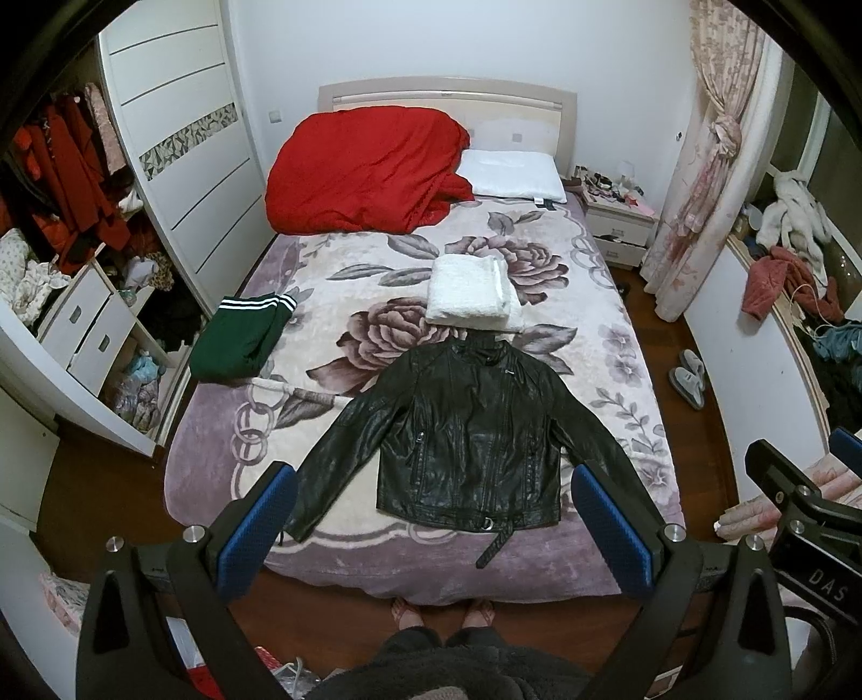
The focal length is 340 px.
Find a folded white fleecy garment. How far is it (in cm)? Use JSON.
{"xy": [472, 291], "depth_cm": 95.2}
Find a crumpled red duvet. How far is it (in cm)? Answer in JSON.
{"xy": [361, 173], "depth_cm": 123.3}
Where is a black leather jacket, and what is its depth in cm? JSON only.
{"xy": [469, 436], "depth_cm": 79.5}
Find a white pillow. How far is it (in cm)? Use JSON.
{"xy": [512, 175], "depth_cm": 143.8}
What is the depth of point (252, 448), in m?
0.780
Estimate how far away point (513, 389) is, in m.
0.879
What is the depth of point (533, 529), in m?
0.696
